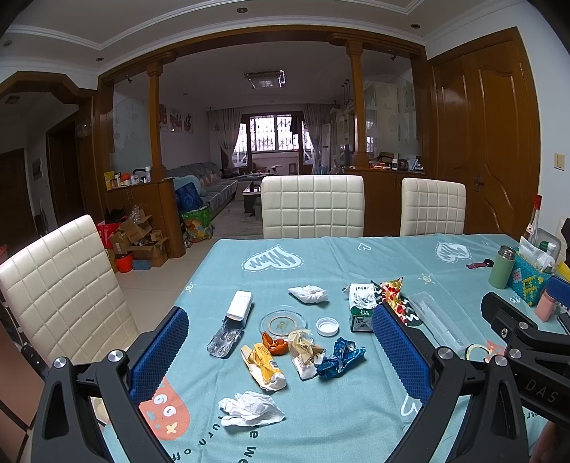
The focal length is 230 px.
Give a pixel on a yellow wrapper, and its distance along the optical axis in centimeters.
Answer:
[263,365], 28.9 centimeters

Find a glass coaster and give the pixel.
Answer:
[282, 323]

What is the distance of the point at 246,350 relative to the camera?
31.1 cm

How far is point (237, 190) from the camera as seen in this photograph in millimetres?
4811

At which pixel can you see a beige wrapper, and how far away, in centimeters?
(304, 352), 30.7 centimeters

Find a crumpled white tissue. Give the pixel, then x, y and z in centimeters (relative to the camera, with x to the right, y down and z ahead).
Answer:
(250,408), at (-4.2, 21.5, 21.8)

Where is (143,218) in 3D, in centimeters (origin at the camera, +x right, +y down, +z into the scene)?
(-147.6, -15.5, 207.4)

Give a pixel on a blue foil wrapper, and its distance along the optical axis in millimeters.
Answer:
(338, 357), 289 millimeters

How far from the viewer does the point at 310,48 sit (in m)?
2.357

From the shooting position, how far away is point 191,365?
0.300 m

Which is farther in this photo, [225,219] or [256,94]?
[256,94]

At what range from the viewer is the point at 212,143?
5.070 m

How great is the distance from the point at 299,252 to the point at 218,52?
3.086 meters

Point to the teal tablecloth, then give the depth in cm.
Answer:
[317,428], 20.4 cm

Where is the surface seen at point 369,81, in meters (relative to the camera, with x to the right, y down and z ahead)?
(1.077, -1.912, 2.315)

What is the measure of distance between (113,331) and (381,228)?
2221mm

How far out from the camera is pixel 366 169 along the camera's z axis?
6.579ft

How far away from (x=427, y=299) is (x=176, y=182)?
294.6 centimetres

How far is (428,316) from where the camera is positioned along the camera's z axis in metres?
0.376

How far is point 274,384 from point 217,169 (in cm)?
536.1

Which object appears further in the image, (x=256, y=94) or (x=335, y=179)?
(x=256, y=94)

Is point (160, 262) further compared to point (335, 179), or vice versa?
point (160, 262)

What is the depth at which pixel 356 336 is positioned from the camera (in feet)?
1.180
